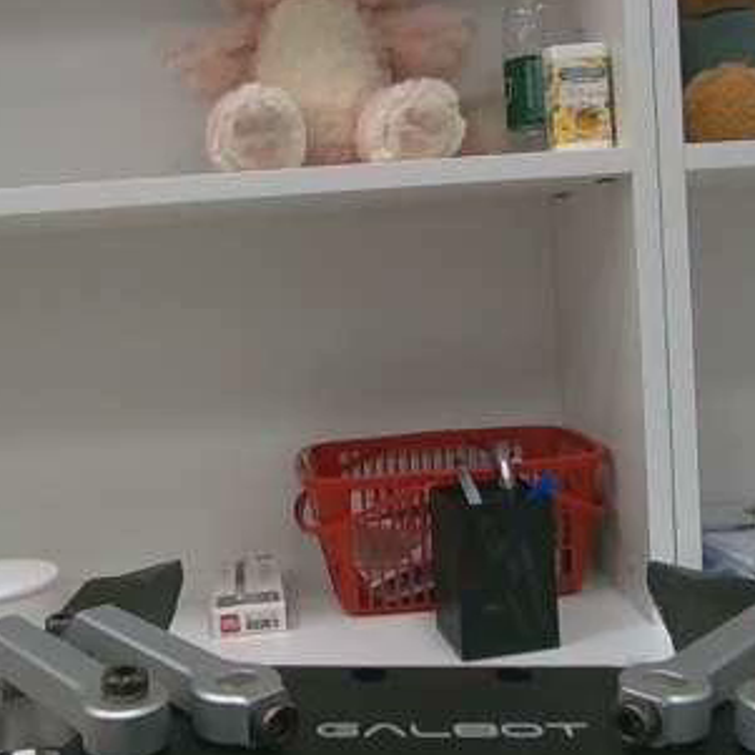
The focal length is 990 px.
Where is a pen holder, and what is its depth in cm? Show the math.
Position in the image: (495, 565)
Edges: (432, 556), (558, 556)
Size in the image = 558 - 432 = 126 px
Actual size ≈ 8.9 cm
Depth = focal length × actual size / size in the image = 990 × 8.9 / 126 = 69.9 cm
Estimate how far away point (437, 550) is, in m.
0.720
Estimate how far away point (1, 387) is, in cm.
91.1
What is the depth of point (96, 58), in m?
0.889
